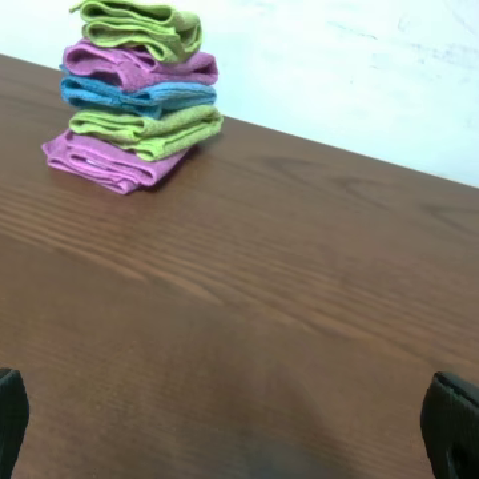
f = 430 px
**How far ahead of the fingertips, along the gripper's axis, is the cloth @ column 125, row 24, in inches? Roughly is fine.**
15

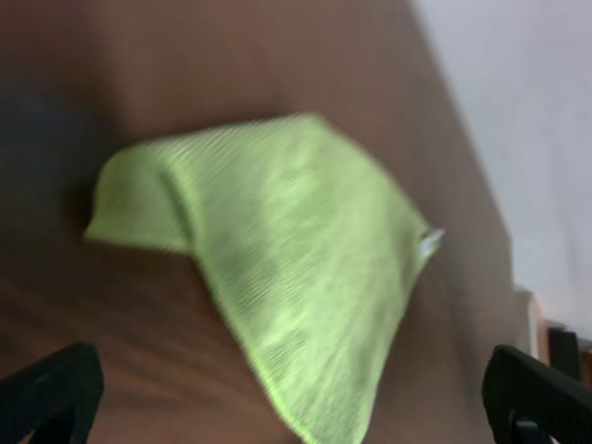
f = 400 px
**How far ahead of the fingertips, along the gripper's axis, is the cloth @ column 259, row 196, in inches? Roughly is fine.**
4

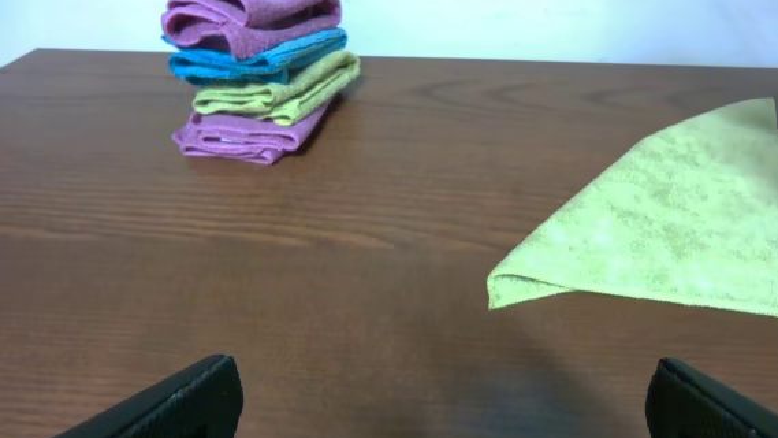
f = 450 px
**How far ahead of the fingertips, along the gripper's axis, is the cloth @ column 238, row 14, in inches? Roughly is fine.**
13

